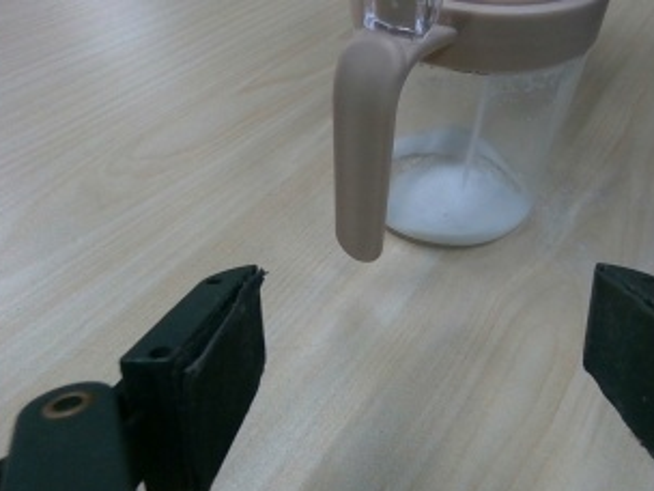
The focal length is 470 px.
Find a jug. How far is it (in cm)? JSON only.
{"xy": [444, 136], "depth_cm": 15.4}
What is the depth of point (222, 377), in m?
0.08
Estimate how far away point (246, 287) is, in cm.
8.9
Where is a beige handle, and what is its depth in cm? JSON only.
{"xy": [377, 59], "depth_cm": 11.2}
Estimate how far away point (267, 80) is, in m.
0.27
